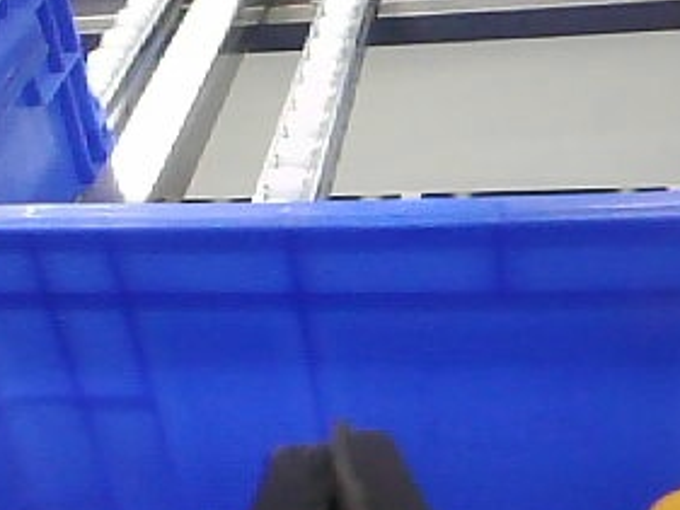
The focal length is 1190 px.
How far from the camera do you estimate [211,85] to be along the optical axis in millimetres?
851

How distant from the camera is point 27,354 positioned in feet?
1.467

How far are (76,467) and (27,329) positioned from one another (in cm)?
7.2

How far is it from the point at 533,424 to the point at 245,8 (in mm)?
598

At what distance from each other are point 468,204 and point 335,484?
0.967 ft

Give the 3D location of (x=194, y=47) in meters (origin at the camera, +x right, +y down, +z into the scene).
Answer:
(-0.107, -0.154, 0.871)

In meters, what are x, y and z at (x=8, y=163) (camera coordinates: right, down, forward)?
(-0.175, -0.049, 0.624)

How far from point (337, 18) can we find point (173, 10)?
0.166m

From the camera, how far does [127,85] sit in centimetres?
89.4

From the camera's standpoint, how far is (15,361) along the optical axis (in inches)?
17.70

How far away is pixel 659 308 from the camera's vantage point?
39.8 cm

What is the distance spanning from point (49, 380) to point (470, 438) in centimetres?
16.0

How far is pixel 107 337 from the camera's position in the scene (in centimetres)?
43.7

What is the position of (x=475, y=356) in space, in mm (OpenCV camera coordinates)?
(47, 35, 419)

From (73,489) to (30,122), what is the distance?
244 millimetres

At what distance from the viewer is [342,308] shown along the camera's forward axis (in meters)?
0.414

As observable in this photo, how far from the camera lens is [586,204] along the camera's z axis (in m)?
0.384

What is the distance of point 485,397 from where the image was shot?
0.431 m
